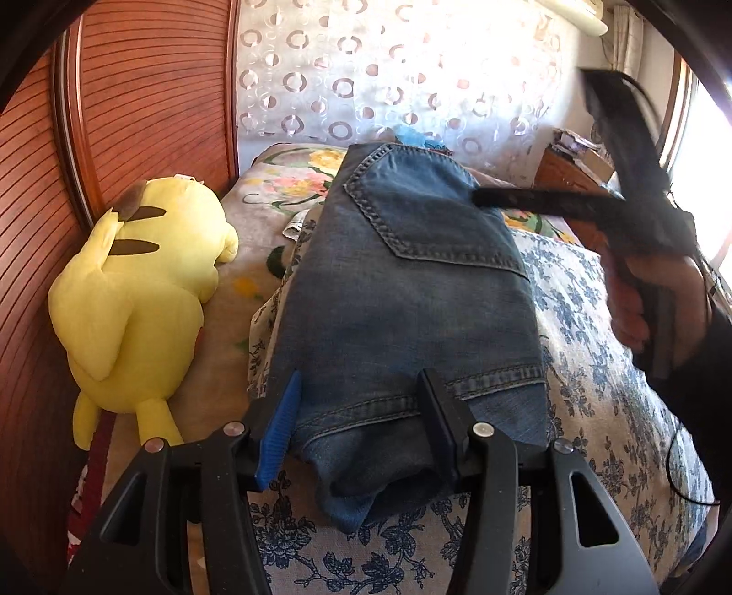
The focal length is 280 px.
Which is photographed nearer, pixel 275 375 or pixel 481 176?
pixel 275 375

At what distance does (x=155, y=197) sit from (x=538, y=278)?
51.7cm

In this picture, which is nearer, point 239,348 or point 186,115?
point 239,348

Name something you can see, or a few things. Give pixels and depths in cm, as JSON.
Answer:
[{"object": "yellow plush", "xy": [137, 293], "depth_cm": 27.4}, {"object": "bed", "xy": [594, 347], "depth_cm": 18.4}]

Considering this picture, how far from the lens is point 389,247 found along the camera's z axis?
5.97 inches

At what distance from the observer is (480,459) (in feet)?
0.212

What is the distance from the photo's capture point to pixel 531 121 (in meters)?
1.383

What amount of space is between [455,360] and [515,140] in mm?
2137

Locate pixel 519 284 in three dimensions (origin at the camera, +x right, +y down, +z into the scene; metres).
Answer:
(0.094, -0.013, 0.146)

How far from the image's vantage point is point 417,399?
100 mm

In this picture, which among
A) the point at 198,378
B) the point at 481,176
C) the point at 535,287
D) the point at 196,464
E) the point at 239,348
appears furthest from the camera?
the point at 481,176

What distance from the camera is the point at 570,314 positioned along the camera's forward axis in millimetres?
207

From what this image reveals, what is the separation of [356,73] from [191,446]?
6.235 feet

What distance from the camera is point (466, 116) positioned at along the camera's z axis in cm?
147.1

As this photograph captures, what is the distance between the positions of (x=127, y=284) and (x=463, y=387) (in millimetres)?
373

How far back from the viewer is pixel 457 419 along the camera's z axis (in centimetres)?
7.9

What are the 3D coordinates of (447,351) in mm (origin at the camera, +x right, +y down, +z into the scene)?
(38, 19, 116)

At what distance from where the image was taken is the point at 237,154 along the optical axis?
90.9 cm
